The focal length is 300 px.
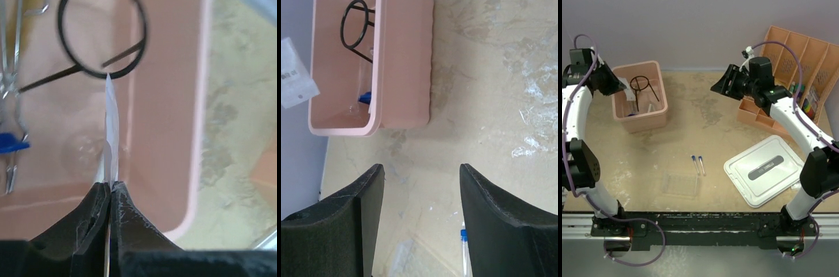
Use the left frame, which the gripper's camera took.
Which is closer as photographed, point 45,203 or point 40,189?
point 45,203

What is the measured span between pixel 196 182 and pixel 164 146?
51 millimetres

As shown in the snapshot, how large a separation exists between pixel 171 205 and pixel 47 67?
205mm

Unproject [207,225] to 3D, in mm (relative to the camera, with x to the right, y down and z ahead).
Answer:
(122, 155, 536)

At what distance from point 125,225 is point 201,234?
1.576ft

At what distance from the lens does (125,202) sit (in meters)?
0.11

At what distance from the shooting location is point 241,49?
521 mm

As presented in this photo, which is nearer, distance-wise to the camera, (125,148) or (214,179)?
(125,148)

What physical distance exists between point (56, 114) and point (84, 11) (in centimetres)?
12.7

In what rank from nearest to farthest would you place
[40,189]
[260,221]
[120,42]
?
1. [40,189]
2. [120,42]
3. [260,221]

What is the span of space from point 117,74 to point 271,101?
0.44 m

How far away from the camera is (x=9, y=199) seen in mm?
320

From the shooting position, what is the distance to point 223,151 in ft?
1.75

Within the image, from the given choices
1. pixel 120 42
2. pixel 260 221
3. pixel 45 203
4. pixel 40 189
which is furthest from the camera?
pixel 260 221

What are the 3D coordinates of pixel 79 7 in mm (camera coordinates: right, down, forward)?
(-70, -155, 348)

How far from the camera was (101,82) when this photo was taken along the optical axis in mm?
376

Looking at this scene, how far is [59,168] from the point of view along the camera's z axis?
0.36 metres

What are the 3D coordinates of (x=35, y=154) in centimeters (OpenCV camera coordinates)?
(-11.9, 1.9, 34.2)

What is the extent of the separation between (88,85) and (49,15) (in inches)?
3.53

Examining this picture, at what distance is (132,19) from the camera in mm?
352

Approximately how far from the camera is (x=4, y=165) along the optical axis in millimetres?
321

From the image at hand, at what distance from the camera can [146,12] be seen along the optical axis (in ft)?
1.09

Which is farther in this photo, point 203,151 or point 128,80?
point 203,151
